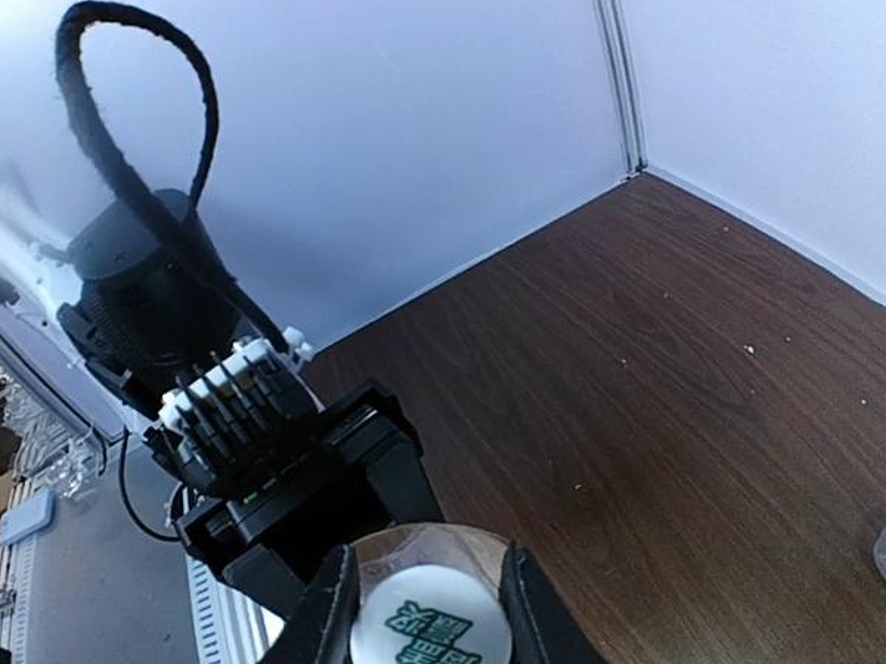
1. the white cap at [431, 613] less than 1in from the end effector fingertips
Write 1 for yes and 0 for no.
1
